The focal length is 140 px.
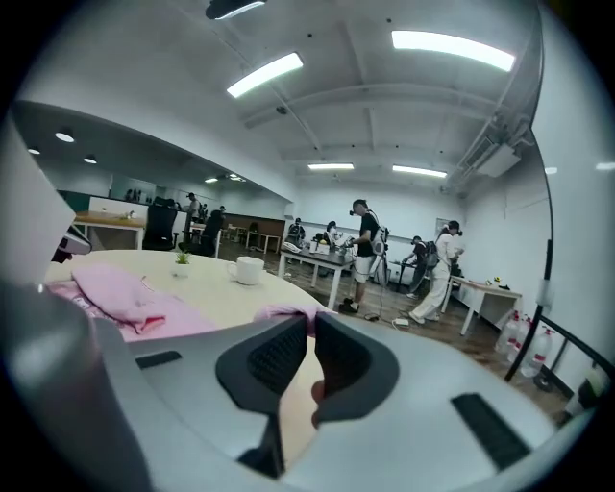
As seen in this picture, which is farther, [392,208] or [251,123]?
[392,208]

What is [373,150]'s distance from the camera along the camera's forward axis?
3.061m

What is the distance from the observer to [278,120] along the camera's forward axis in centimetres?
273.0

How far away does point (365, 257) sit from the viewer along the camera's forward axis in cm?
194.0

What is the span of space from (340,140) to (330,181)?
174.2 centimetres

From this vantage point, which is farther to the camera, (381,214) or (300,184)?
(300,184)

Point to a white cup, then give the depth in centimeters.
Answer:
[251, 269], 50.2 centimeters

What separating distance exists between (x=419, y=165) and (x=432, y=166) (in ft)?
1.079

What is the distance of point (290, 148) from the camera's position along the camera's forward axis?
151.55 inches

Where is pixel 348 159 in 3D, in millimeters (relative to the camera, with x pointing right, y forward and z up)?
(973, 3612, 2293)

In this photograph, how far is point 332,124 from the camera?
2643mm

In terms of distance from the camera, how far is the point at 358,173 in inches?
162.45

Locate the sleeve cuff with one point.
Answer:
(283, 314)

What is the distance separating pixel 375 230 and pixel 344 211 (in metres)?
2.881

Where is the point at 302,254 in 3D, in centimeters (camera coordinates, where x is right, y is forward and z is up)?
(-12.4, 166.9, -13.8)

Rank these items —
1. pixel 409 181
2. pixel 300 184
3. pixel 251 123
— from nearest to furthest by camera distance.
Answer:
pixel 251 123
pixel 409 181
pixel 300 184

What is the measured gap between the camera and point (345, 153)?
3.361 m

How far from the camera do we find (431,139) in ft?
6.962

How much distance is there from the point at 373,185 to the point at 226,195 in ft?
19.110
